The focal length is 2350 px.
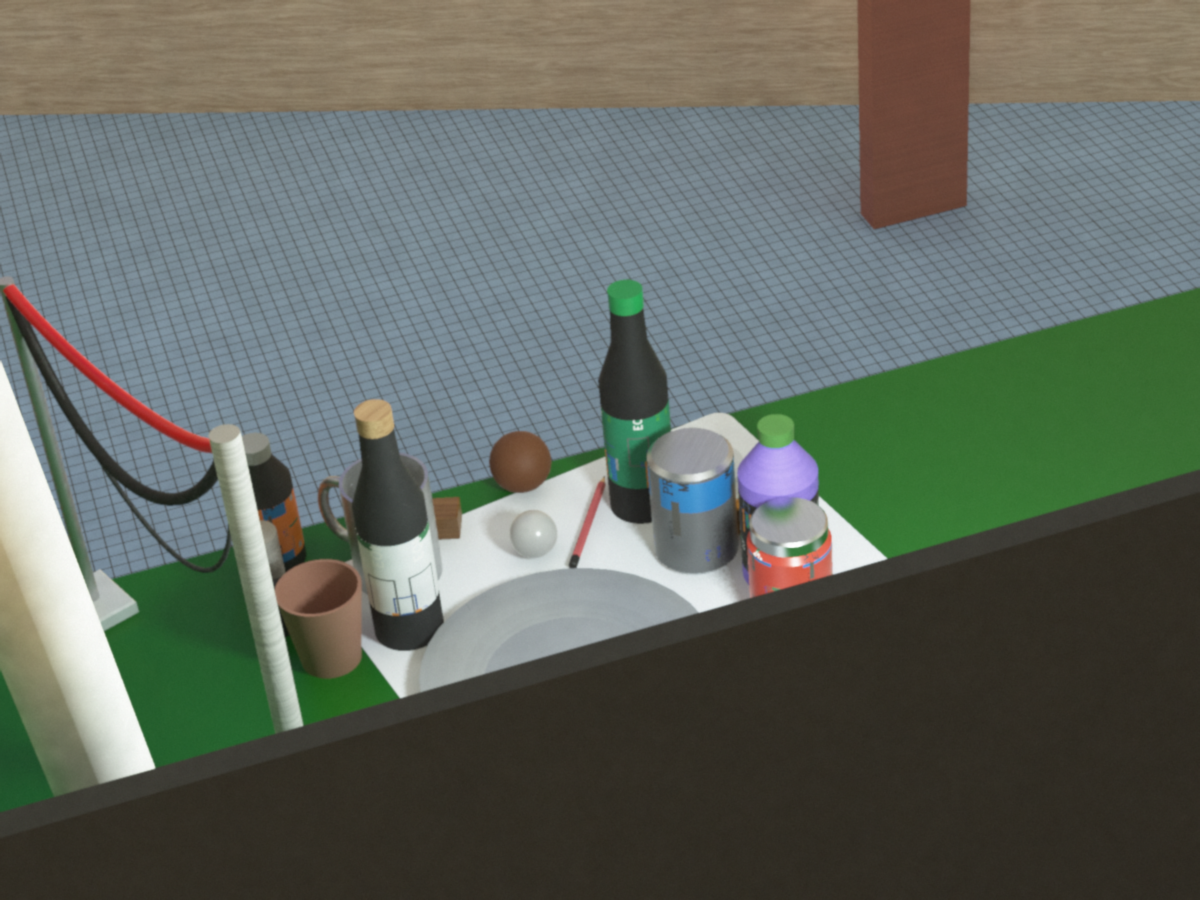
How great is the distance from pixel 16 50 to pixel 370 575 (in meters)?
3.014

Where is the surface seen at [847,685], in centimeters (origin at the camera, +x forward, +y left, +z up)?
(145.4, -15.3, -14.6)

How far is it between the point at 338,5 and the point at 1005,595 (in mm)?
3289

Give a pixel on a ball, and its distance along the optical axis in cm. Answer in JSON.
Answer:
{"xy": [533, 534], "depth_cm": 204.5}

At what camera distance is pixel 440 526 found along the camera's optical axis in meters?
2.093

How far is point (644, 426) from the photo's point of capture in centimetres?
203.5

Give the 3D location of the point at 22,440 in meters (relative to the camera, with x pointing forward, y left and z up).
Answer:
(1.364, 0.335, 0.006)

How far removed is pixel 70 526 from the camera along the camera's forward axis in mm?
1999

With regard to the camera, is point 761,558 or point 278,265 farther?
point 278,265

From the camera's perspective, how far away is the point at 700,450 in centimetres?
199.7

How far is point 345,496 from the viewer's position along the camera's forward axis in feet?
6.543

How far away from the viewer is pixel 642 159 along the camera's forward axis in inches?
173.75

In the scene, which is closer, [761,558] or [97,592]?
[761,558]

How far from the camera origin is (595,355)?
3.913 meters

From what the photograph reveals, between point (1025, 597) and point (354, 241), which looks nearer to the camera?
point (1025, 597)

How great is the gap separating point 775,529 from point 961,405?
14.76 inches

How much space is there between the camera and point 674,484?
1976mm

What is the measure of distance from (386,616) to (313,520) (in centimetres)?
167.1
